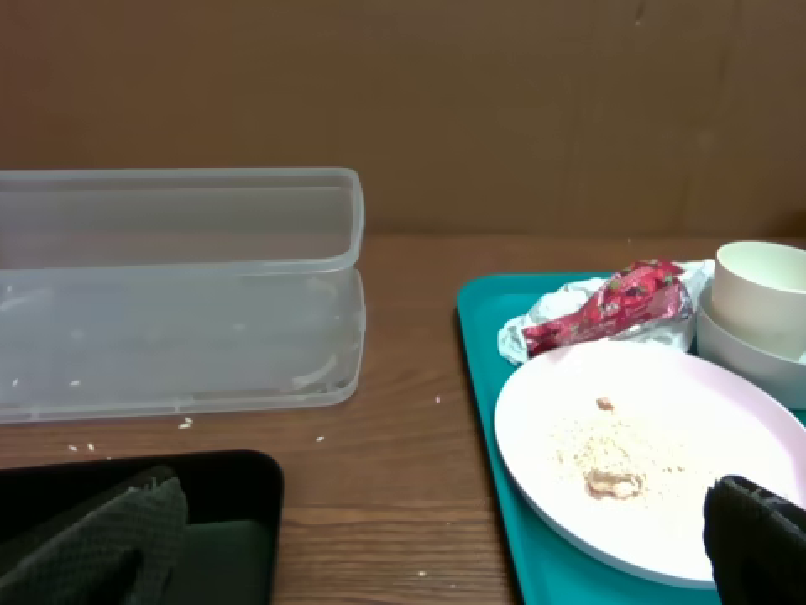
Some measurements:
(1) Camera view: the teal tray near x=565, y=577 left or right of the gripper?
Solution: Right, I think.
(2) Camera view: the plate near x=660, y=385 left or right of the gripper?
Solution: The plate near x=660, y=385? right.
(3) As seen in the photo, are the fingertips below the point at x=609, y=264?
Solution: Yep.
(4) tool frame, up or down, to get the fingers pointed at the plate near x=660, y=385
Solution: The gripper should go down.
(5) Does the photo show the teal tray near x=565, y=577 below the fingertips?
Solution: Yep.
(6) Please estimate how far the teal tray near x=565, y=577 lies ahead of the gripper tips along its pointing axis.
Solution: Something like 0.107 meters.
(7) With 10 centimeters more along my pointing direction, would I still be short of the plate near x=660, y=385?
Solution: Yep
